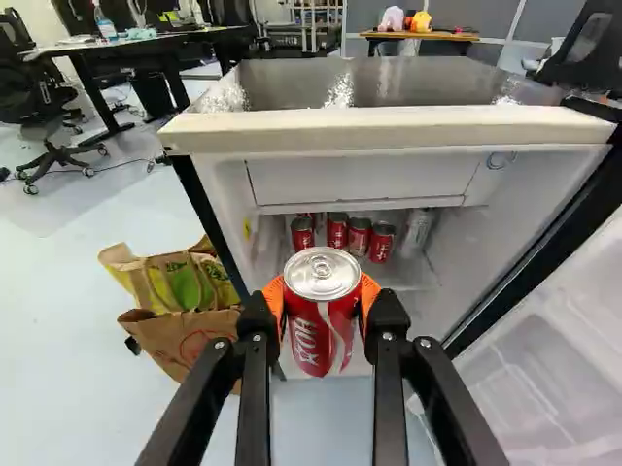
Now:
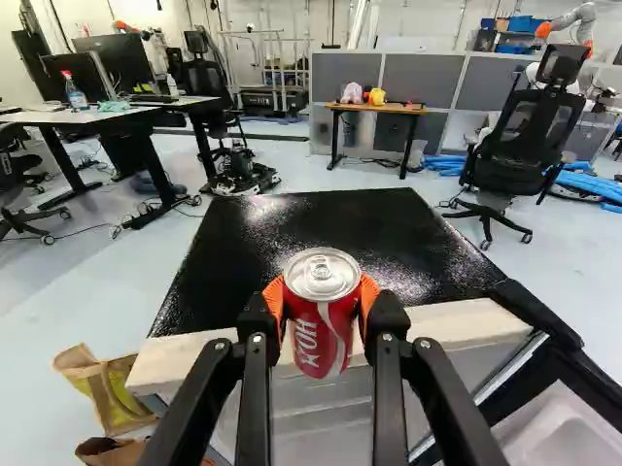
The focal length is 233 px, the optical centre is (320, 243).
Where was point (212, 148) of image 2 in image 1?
hidden
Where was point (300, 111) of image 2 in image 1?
[331, 52]
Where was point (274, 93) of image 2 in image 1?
[303, 31]
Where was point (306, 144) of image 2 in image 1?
hidden
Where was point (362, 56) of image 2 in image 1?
out of view
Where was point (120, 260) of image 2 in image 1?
[155, 191]
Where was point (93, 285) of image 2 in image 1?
[132, 211]
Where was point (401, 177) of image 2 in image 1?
hidden
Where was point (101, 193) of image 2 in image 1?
[134, 133]
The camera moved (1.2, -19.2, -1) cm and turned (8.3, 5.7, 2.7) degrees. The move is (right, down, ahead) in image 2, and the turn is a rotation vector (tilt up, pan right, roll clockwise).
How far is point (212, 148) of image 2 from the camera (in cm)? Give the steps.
Match in image 1: hidden, so can't triangulate
Depth by eye ≈ 365.2 cm
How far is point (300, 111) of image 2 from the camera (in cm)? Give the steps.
Match in image 1: (331, 52)
Lens distortion: small
Without the rotation = (331, 52) rotated by (-8.3, -5.7, -2.7) degrees = (300, 103)
Parallax in y = 103 − 111 = -8 px, too small to triangulate
Depth by eye ≈ 553.3 cm
